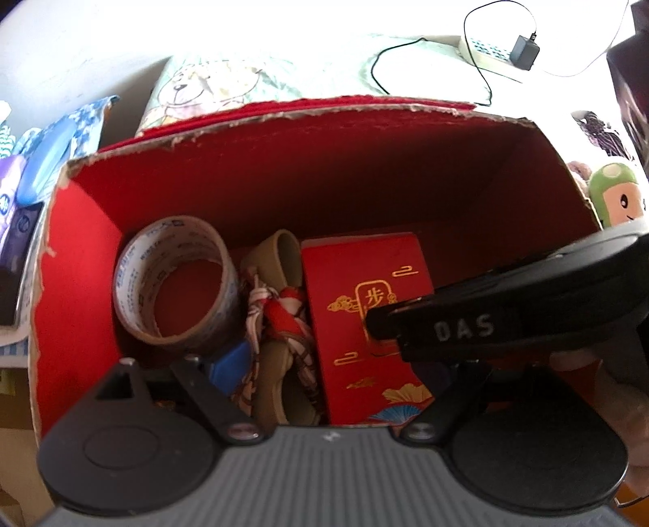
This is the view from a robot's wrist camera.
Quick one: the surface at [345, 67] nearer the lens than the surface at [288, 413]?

Nope

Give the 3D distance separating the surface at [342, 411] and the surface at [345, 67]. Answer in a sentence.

Measured point to point, the surface at [342, 411] and the surface at [345, 67] are 42.5 centimetres apart.

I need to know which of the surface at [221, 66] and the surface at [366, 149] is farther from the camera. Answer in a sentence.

In terms of distance to the camera, between the surface at [221, 66] and the surface at [366, 149] the larger belongs to the surface at [221, 66].

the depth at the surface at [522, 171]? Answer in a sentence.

Seen from the camera, the surface at [522, 171] lies at a depth of 17.0 centimetres.

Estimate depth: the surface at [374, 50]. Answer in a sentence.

Measured from the camera, the surface at [374, 50] is 39.9 centimetres away.

